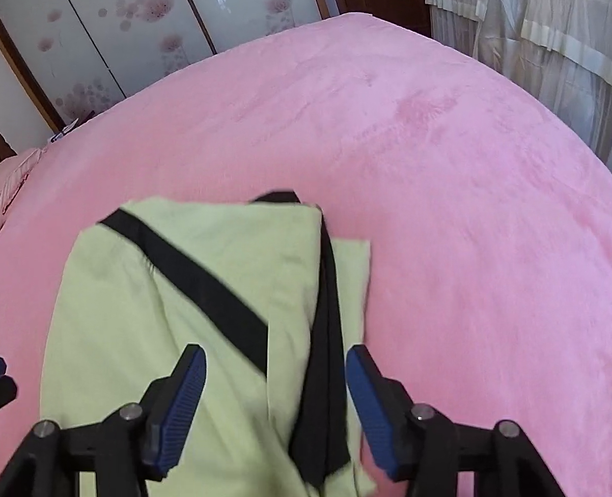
In the actual world, the surface at <330, 418> is how far from the surface at <386, 359>? I need it in centimetres. 6.5
Can you tell how far the surface at <373, 346> is from the camera? I need it in centimetres. 19.4
Hey, which is nearer the camera, the surface at <386, 359> or the surface at <330, 418>? surface at <330, 418>
Need depth of the surface at <492, 225> from the camera. I need it in centimetres. 22.8
Is it more than 300 centimetres from the camera to the surface at <315, 10>? (yes/no) no
What distance is the surface at <466, 477> from the camera at? I need it in centimetres. 12.1
